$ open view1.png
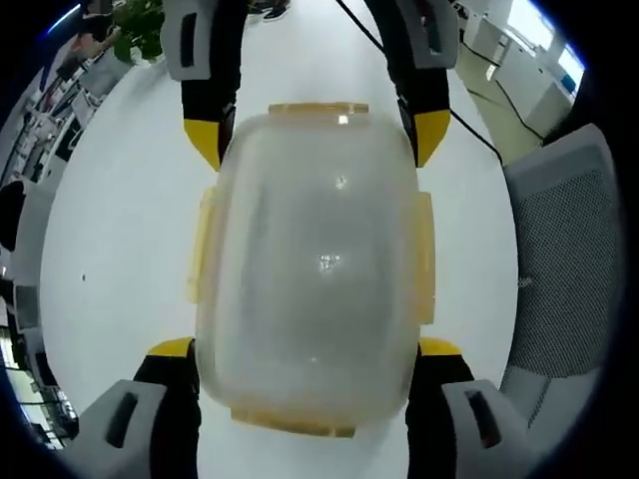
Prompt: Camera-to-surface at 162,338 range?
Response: 15.8 cm

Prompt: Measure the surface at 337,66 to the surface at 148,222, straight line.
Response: 31.6 cm

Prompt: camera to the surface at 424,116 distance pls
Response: 8.6 cm

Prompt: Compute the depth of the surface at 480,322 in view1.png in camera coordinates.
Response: 13.4 cm

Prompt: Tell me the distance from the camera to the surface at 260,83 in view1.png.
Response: 22.1 cm

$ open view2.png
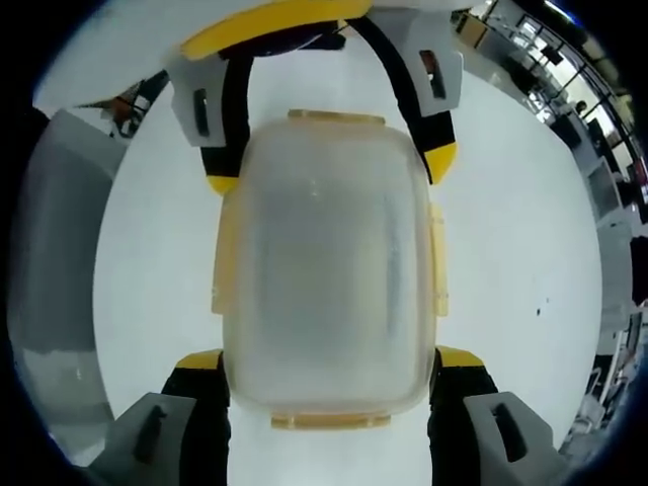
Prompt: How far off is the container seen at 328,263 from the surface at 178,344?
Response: 16.0 cm

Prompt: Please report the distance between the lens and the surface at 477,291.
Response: 17.6 cm

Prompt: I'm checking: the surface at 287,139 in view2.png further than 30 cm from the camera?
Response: no

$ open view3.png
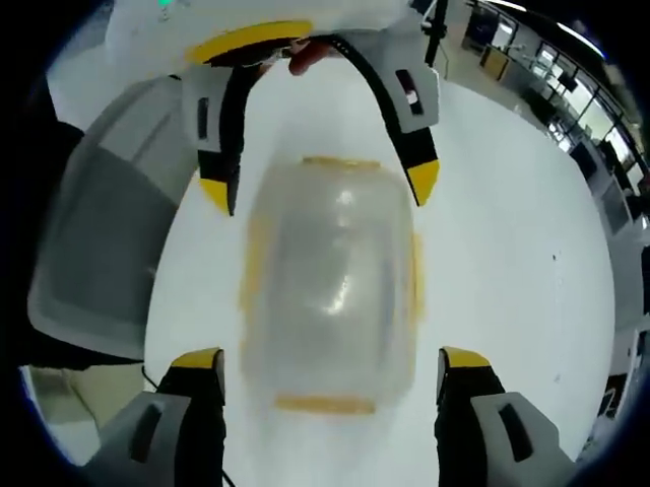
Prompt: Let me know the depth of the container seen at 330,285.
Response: 20.4 cm

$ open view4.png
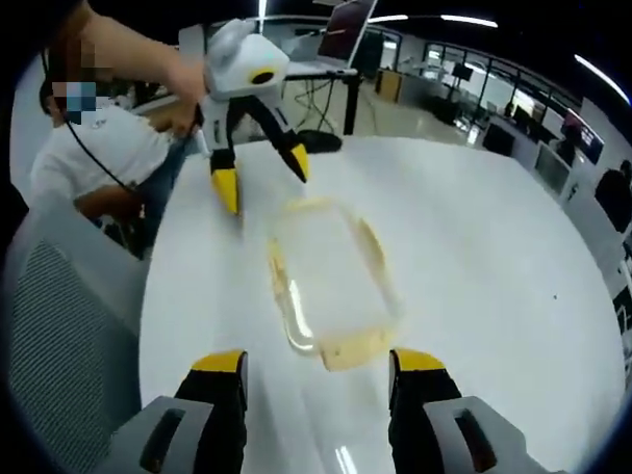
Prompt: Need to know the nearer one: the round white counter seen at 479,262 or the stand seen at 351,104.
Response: the round white counter

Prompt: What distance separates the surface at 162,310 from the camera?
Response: 18.3 cm

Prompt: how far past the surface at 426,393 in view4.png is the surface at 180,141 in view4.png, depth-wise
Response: 53.7 cm

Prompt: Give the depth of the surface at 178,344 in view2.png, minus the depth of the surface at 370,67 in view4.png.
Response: -347.8 cm

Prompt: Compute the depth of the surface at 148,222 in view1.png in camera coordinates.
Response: 18.9 cm

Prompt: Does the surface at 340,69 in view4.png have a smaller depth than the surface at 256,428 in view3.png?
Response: no

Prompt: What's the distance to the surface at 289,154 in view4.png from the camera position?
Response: 26.1 cm

